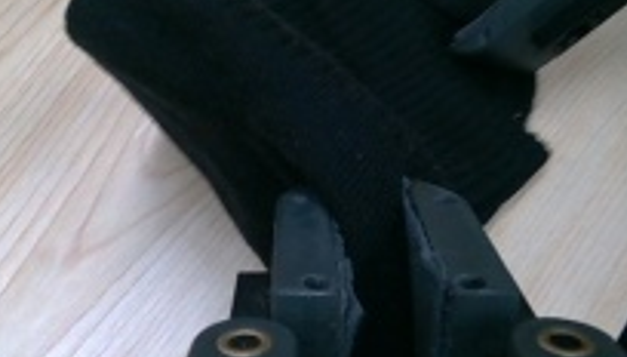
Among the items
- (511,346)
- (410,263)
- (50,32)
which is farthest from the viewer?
(50,32)

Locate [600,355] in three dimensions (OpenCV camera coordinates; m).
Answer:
(0.029, 0.018, 0.068)

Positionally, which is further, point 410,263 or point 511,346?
point 410,263

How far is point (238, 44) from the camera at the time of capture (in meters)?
0.102

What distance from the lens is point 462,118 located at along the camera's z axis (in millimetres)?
174

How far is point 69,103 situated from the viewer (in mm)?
188

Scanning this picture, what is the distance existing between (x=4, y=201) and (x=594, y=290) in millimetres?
161

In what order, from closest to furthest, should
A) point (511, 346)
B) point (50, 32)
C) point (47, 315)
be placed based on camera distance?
1. point (511, 346)
2. point (47, 315)
3. point (50, 32)

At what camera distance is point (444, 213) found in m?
0.094

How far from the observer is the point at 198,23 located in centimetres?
10.1

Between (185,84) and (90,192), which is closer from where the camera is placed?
(185,84)

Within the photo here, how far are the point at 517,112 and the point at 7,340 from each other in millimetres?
148

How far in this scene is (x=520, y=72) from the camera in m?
0.181

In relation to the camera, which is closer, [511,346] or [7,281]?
[511,346]

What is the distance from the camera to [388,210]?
9.9 cm

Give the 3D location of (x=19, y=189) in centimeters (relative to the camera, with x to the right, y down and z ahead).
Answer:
(-8.0, 0.3, 17.9)

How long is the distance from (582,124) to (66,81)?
0.491 ft

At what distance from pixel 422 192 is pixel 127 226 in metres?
0.103

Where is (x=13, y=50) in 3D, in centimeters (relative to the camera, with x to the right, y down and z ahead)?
(-8.7, -3.7, 19.3)

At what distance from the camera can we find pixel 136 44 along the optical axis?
4.09 inches

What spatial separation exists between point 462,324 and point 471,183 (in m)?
0.101

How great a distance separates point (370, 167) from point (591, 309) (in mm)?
108

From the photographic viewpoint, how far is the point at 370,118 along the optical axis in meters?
0.104
